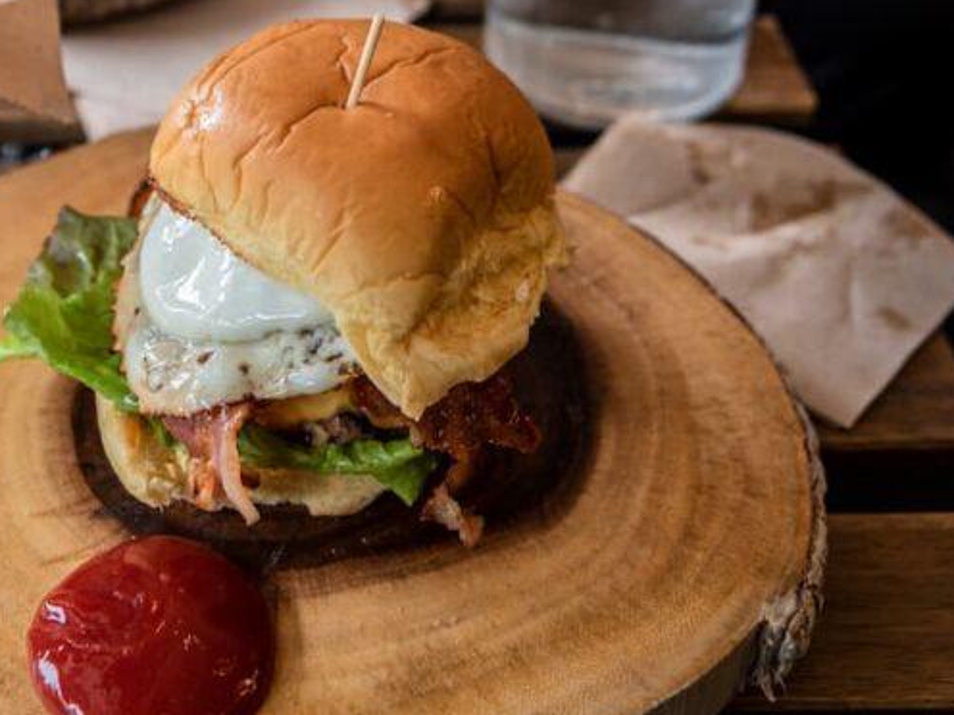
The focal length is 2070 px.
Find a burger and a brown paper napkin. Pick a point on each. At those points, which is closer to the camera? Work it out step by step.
Burger: pixel (310, 279), depth ≈ 47.4 cm
Brown paper napkin: pixel (789, 246), depth ≈ 61.3 cm
Depths: 47.4 < 61.3
Closer to the camera: burger
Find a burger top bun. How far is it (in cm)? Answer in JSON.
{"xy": [376, 193], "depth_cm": 47.2}
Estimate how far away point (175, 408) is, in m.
0.499
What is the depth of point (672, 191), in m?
0.635
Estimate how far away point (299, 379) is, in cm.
49.6
